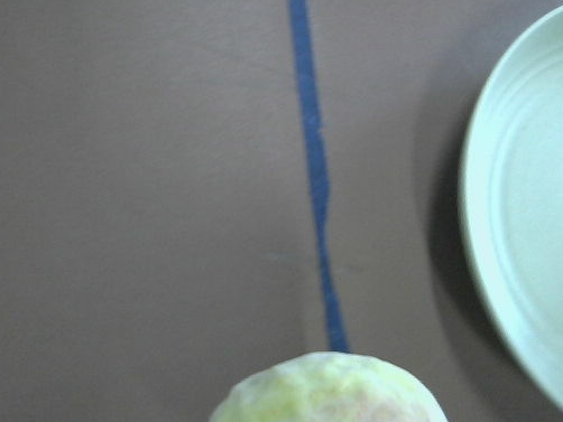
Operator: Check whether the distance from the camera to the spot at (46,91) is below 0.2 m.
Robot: no
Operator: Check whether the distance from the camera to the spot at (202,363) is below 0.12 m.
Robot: no
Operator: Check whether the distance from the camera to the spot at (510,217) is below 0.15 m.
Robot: no
